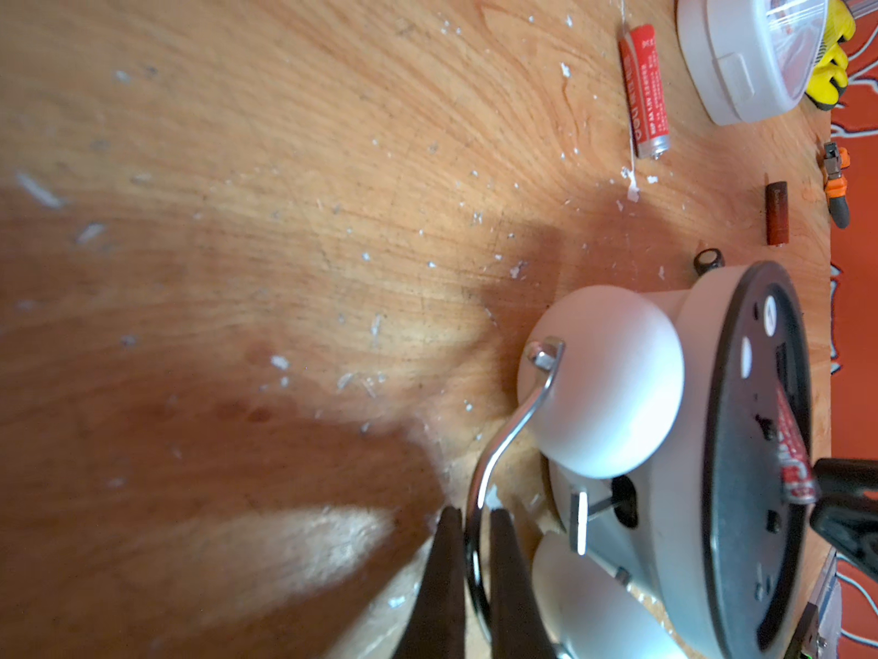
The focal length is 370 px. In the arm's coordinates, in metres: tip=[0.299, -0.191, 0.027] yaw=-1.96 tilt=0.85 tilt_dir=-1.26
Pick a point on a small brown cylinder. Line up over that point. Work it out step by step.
Small brown cylinder: at (778, 188)
Going straight down, the gripper lands at: (458, 510)
Error right in the picture ≈ 0.311 m
Error up in the picture ≈ 0.156 m
Picture right, in the arm's axes = (cos(yaw), sin(yaw)) = (cos(-1.96), sin(-1.96)) = (-0.379, -0.925)
Picture up, in the arm's axes = (-sin(yaw), cos(yaw)) = (0.925, -0.379)
Move = error right · picture right + error up · picture up = 0.311 · (-0.379, -0.925) + 0.156 · (0.925, -0.379) = (0.026, -0.347) m
New position = tip + move = (0.299, -0.191) + (0.026, -0.347) = (0.325, -0.538) m
Length of the move = √(0.026² + (-0.347)²) = 0.348 m
Lined up before moving (within 0.02 m)? 0.348 ≥ 0.02, so no
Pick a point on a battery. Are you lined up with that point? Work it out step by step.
Battery: at (651, 129)
Going straight down, the gripper lands at: (458, 510)
Error right in the picture ≈ 0.095 m
Error up in the picture ≈ 0.130 m
Picture right, in the arm's axes = (cos(yaw), sin(yaw)) = (cos(-1.96), sin(-1.96)) = (-0.379, -0.925)
Picture up, in the arm's axes = (-sin(yaw), cos(yaw)) = (0.925, -0.379)
Move = error right · picture right + error up · picture up = 0.095 · (-0.379, -0.925) + 0.130 · (0.925, -0.379) = (0.084, -0.137) m
New position = tip + move = (0.299, -0.191) + (0.084, -0.137) = (0.383, -0.328) m
Length of the move = √(0.084² + (-0.137)²) = 0.161 m
Lined up (within 0.02 m)? 0.161 ≥ 0.02, so no
